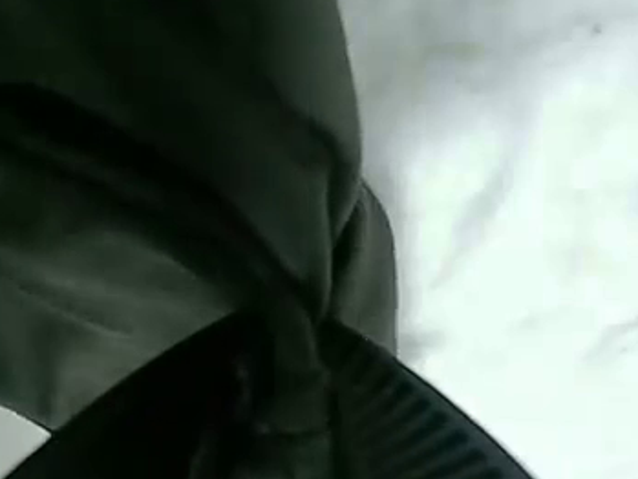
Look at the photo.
**Estimate the distance between the camera and the point at column 388, row 375. Answer in cm. Format: JSON**
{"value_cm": 12}

**What depth would a depth sensor at the camera report for the point at column 598, row 99 in cm? Format: JSON**
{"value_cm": 12}

**Guess how far the point at column 404, row 324 is from the lens. Answer in cm. Format: JSON**
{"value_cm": 15}

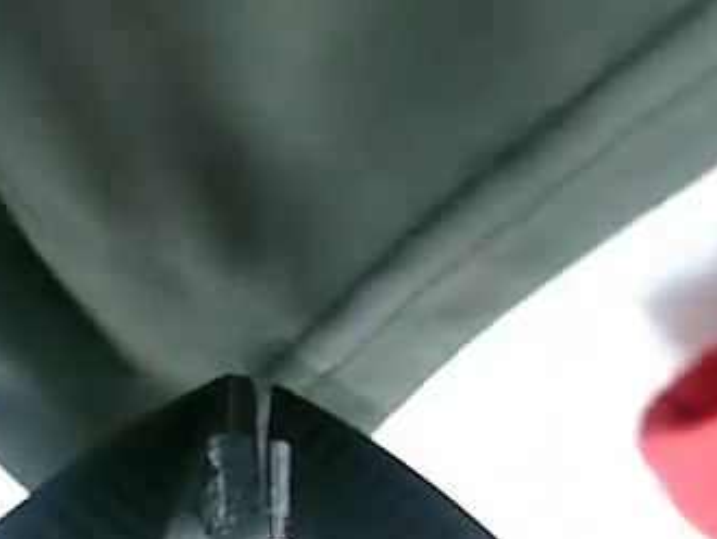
**Estimate the distance between the camera and the point at column 609, row 442. Answer in cm. Format: JSON**
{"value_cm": 14}

**What depth would a depth sensor at the camera report for the point at column 648, row 192 in cm? Format: JSON**
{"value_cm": 12}

**Guess how far the point at column 246, row 68 is from the lens. Answer in cm. Format: JSON**
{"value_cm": 12}

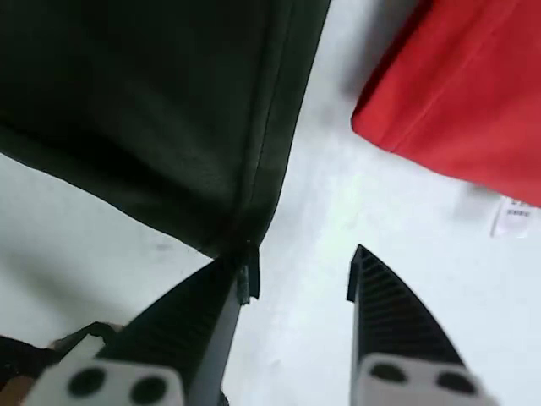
**Estimate the distance between the camera and the point at column 181, row 350. Answer in cm. Format: JSON**
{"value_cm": 9}

**What depth would a depth sensor at the camera report for the point at column 15, row 40 in cm? Format: JSON**
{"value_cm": 14}

**Guess how far the point at column 79, row 276 is from the lens. Answer in cm. Format: JSON**
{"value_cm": 22}

